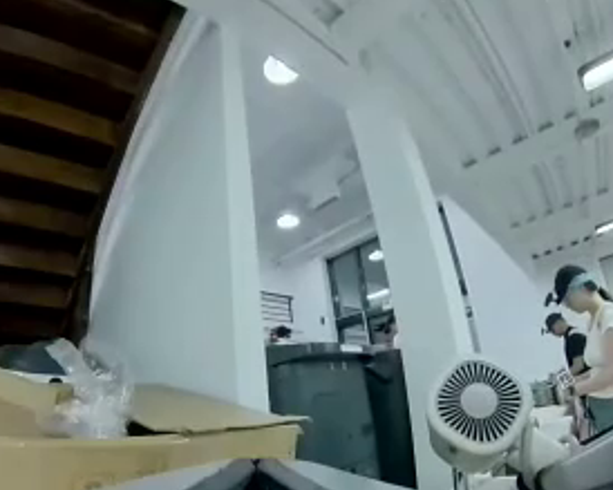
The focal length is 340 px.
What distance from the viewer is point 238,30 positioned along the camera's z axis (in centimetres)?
141.1

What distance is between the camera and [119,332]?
1501mm

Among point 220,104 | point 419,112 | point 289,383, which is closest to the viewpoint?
point 289,383

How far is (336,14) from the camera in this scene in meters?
1.717

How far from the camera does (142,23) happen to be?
133.3 centimetres

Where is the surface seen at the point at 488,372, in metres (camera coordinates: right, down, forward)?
(0.136, 0.089, 0.226)

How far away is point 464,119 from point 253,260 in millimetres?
2322

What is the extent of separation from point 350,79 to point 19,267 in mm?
2097

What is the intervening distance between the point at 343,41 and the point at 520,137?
190.4 centimetres

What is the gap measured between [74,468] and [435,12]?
2.352 m

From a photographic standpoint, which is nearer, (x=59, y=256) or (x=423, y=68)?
(x=59, y=256)

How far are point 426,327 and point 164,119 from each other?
160.6 centimetres

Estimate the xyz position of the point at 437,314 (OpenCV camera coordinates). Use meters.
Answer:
(0.534, 0.269, 1.328)

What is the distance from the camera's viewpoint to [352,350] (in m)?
1.194

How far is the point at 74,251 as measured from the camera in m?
1.761

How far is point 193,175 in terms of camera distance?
1.192 metres

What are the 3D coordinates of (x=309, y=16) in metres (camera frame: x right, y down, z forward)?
(0.045, -1.104, 1.517)

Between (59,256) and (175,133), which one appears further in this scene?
(59,256)

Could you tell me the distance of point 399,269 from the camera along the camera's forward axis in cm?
150.9

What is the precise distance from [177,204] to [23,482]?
43.75 inches

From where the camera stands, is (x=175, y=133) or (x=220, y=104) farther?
(x=175, y=133)

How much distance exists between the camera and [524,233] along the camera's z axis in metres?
4.088

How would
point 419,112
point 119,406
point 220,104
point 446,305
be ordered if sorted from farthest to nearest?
point 419,112, point 446,305, point 220,104, point 119,406
